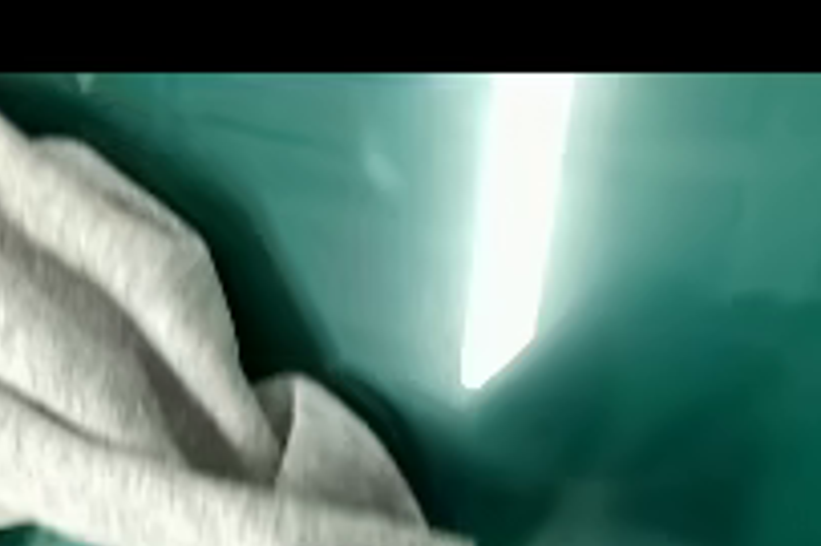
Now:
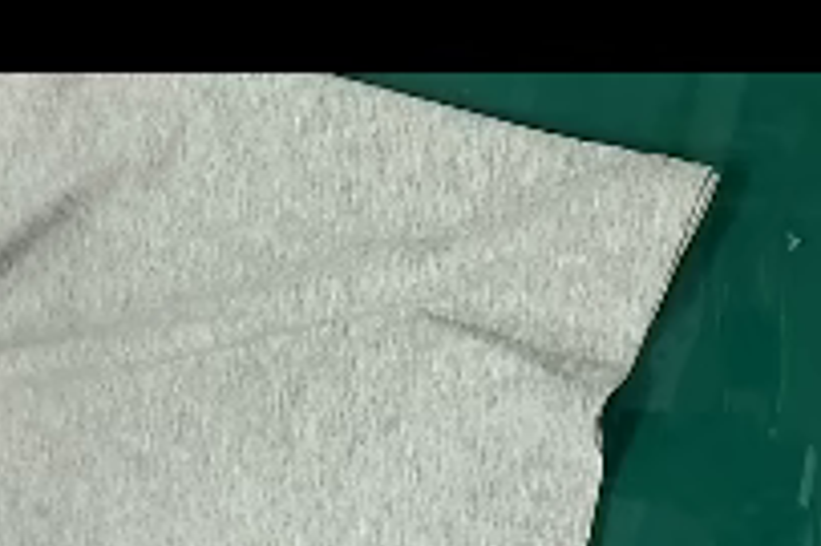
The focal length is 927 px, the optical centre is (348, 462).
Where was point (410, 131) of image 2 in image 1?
out of view
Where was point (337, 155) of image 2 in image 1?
out of view
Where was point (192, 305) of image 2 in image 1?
out of view
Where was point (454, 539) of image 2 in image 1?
out of view
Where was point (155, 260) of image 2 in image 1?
out of view
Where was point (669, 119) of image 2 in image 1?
out of view
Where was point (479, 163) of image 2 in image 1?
out of view
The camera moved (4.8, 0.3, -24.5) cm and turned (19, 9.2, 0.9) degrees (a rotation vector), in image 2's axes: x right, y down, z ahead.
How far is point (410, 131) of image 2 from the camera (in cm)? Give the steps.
Match in image 1: out of view, so can't triangulate
Depth ≈ 34.9 cm
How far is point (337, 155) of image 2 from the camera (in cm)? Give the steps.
Match in image 1: out of view, so can't triangulate
Depth ≈ 36.1 cm
